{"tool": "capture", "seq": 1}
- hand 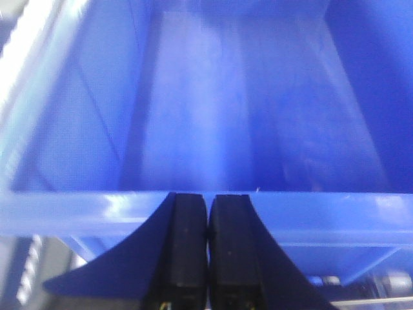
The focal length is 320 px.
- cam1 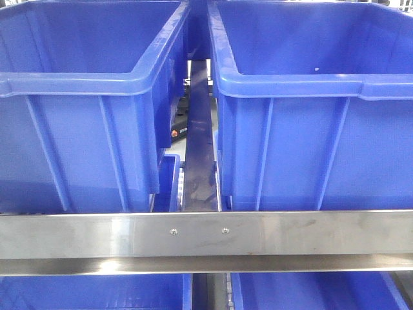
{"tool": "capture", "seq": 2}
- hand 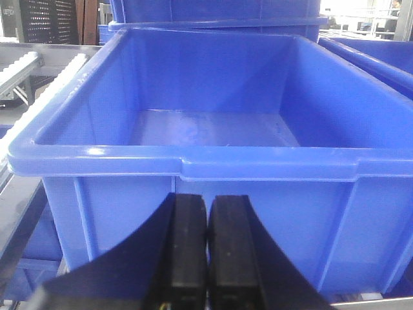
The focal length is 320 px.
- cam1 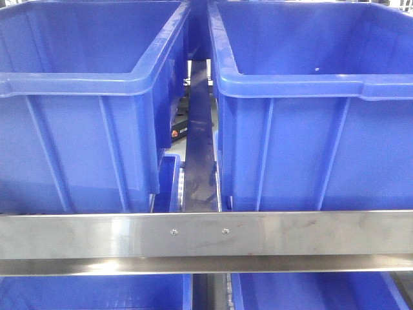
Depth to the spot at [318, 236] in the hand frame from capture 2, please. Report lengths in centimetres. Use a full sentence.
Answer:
The distance from the camera to the spot at [318, 236] in the hand frame from capture 2 comes out to 27.5 centimetres.
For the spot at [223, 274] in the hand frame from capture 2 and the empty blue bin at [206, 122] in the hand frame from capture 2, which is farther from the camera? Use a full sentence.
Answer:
Looking at the spot at [223, 274] in the hand frame from capture 2 and the empty blue bin at [206, 122] in the hand frame from capture 2, the one further back is the empty blue bin at [206, 122] in the hand frame from capture 2.
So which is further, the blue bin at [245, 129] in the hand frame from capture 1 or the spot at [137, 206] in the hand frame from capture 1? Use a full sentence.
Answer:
Between the blue bin at [245, 129] in the hand frame from capture 1 and the spot at [137, 206] in the hand frame from capture 1, the greater distance from the camera belongs to the blue bin at [245, 129] in the hand frame from capture 1.
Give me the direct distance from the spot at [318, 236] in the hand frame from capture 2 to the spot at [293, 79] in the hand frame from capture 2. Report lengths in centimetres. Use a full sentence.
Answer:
The spot at [318, 236] in the hand frame from capture 2 and the spot at [293, 79] in the hand frame from capture 2 are 39.5 centimetres apart.
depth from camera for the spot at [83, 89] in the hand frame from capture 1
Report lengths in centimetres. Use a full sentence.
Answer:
Looking through the camera, the spot at [83, 89] in the hand frame from capture 1 is about 27.0 centimetres away.
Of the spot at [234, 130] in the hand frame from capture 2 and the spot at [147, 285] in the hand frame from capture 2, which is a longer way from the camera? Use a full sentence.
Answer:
Of the spot at [234, 130] in the hand frame from capture 2 and the spot at [147, 285] in the hand frame from capture 2, the one with the larger depth is the spot at [234, 130] in the hand frame from capture 2.
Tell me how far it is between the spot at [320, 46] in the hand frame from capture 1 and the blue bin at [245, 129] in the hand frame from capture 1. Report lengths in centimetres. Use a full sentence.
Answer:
Measured point to point, the spot at [320, 46] in the hand frame from capture 1 and the blue bin at [245, 129] in the hand frame from capture 1 are 21.8 centimetres apart.
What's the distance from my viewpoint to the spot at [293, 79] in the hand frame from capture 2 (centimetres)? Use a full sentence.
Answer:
From the lens, the spot at [293, 79] in the hand frame from capture 2 is about 60.8 centimetres away.
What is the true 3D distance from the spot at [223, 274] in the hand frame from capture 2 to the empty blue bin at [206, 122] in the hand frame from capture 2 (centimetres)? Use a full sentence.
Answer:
In the real scene, the spot at [223, 274] in the hand frame from capture 2 and the empty blue bin at [206, 122] in the hand frame from capture 2 are separated by 57.0 centimetres, point to point.
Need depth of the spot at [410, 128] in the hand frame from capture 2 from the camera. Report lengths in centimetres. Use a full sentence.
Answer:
The camera sees the spot at [410, 128] in the hand frame from capture 2 at a depth of 30.1 centimetres.
